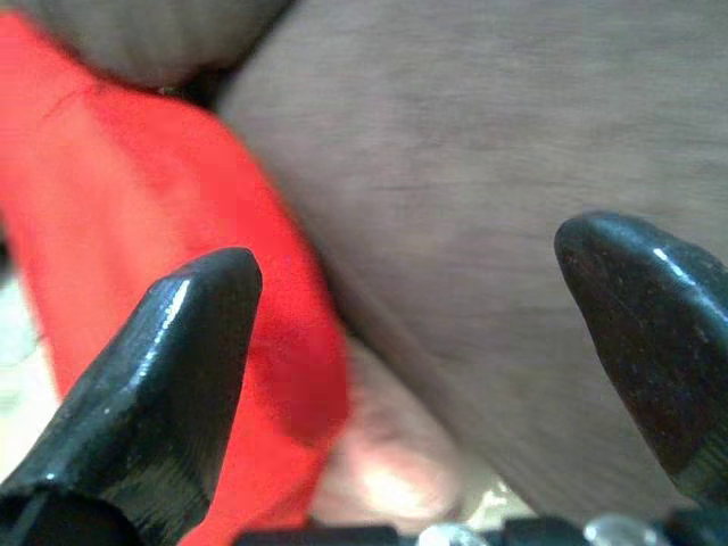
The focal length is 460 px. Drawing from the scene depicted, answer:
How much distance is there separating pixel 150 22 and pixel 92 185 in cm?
8.8

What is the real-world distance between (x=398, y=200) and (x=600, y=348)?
0.109m

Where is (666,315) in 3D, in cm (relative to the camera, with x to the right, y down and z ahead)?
(4.6, 0.7, 7.0)

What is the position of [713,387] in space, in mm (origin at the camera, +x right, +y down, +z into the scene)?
(47, 16, 62)

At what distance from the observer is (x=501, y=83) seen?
16.9 centimetres

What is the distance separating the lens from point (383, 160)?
18.9 cm

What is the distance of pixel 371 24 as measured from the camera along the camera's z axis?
217mm

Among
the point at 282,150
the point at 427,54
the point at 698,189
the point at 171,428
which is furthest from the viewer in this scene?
the point at 282,150

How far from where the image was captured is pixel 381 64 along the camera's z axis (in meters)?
0.203

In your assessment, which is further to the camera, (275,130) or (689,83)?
(275,130)

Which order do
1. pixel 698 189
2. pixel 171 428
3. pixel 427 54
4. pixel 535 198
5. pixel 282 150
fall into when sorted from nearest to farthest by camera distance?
pixel 171 428, pixel 698 189, pixel 535 198, pixel 427 54, pixel 282 150

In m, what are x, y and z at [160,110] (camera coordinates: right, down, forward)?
(-0.110, -0.085, 0.248)

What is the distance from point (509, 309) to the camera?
159 mm

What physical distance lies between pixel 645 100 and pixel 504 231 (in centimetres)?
5.8

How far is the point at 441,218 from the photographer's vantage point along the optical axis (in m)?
0.175

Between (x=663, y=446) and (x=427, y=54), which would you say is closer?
(x=663, y=446)

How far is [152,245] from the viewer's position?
0.171m

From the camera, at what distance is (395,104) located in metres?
0.191

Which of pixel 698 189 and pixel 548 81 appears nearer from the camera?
pixel 698 189

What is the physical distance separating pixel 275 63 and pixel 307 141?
61 millimetres

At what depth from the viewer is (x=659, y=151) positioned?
139 mm

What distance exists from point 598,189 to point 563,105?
3.2cm

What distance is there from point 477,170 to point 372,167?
0.045m
